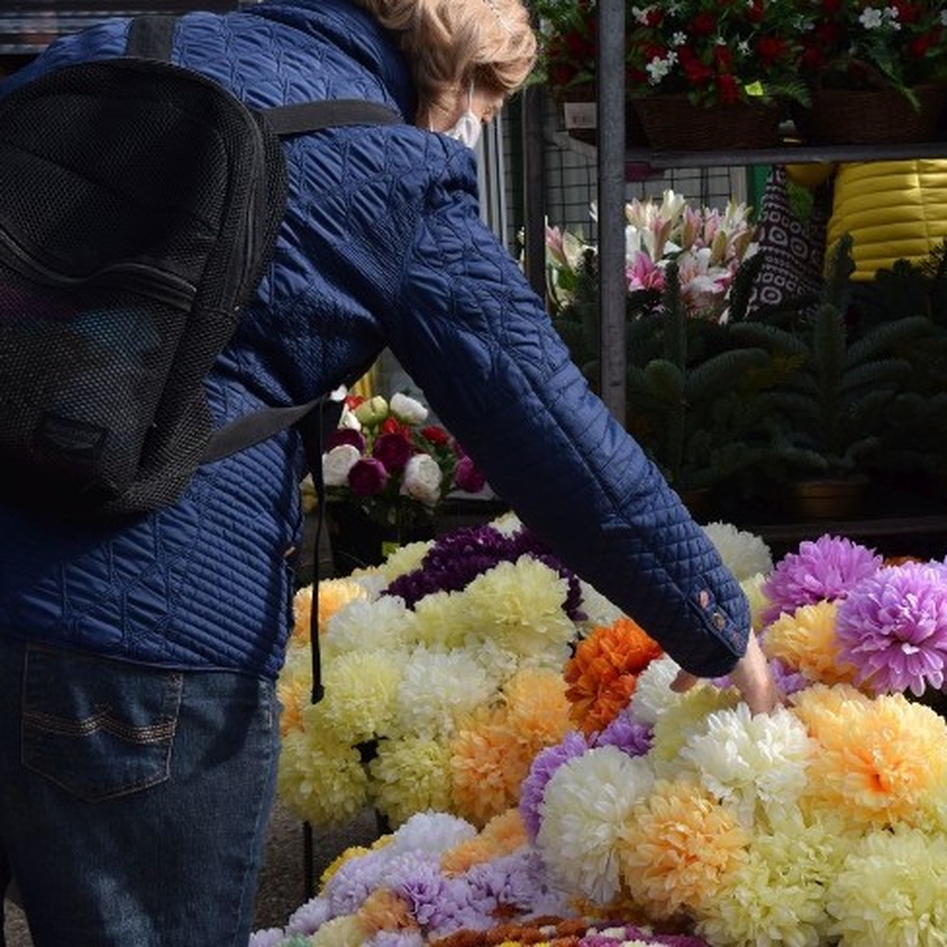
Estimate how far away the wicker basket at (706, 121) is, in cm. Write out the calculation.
Opposite edges: (638, 121), (780, 121)
Physical span ≈ 28.0 cm
Apparent span = 780 - 638 = 142 px
Focal length ≈ 1900 px
Depth = focal length * physical span / apparent span = 1900 * 28.0 / 142 = 374.6 cm
